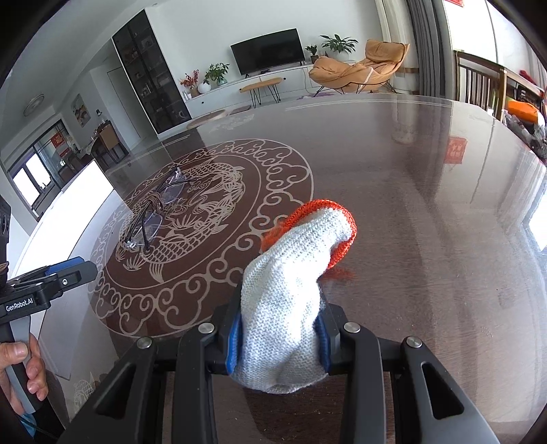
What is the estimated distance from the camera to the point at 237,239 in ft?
0.53

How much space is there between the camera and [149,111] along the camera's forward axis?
8.538 ft

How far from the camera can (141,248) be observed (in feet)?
0.63

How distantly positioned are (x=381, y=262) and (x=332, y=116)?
0.864 feet

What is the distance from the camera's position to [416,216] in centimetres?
13.1

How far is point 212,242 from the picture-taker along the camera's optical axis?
16.7cm

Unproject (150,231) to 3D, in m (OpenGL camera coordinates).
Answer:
(-0.142, 0.003, -0.205)

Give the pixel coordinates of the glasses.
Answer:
(150, 215)

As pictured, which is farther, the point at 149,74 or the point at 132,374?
the point at 149,74

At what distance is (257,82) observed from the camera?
7.067 feet

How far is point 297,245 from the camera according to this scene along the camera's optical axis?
10.8 cm

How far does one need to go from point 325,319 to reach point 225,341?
0.04 meters

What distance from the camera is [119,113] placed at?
289.9 cm

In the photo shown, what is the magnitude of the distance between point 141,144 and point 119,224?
4392 millimetres

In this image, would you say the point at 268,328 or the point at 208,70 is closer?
the point at 268,328

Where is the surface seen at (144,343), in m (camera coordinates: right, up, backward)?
(-0.054, -0.045, -0.065)

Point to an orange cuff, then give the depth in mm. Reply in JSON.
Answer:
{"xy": [339, 251], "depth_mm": 121}

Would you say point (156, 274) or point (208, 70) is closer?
point (156, 274)

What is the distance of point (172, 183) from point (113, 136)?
4545 mm
